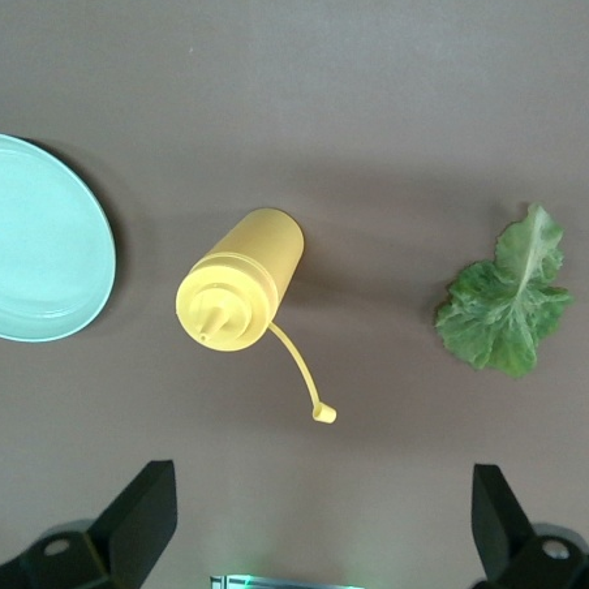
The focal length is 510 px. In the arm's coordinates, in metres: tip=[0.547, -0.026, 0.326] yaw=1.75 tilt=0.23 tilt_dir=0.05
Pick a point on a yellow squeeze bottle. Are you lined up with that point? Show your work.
Yellow squeeze bottle: pixel (240, 282)
Spot straight below the gripper: (358, 238)
Offset right in the picture ~ -0.069 m
Offset up in the picture ~ 0.011 m (as if seen from straight overhead; perspective puts the point's pixel below the landing spot)
Picture right, in the arm's axes = (cos(yaw), sin(yaw)) = (cos(1.75), sin(1.75)) = (-0.178, 0.984)
Picture up, in the arm's axes = (-sin(yaw), cos(yaw)) = (-0.984, -0.178)
Move = offset right * picture right + offset up * picture up = -0.069 * (-0.178, 0.984) + 0.011 * (-0.984, -0.178) = (0.001, -0.070) m
New position = tip + move = (0.547, -0.026) + (0.001, -0.070) = (0.548, -0.096) m
Distance to move = sqrt(0.001**2 + (-0.070)**2) = 0.070 m
Lined up (within 0.02 m)? 0.070 >= 0.02, so no
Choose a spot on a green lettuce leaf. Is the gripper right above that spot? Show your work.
Green lettuce leaf: pixel (506, 297)
Spot straight below the gripper: (358, 238)
Offset right in the picture ~ 0.140 m
Offset up in the picture ~ -0.054 m
Picture right, in the arm's axes = (cos(yaw), sin(yaw)) = (cos(1.75), sin(1.75)) = (-0.178, 0.984)
Picture up, in the arm's axes = (-sin(yaw), cos(yaw)) = (-0.984, -0.178)
Move = offset right * picture right + offset up * picture up = 0.140 * (-0.178, 0.984) + (-0.054) * (-0.984, -0.178) = (0.028, 0.147) m
New position = tip + move = (0.547, -0.026) + (0.028, 0.147) = (0.575, 0.121) m
Distance to move = sqrt(0.028**2 + 0.147**2) = 0.150 m
Lined up (within 0.02 m)? 0.150 >= 0.02, so no
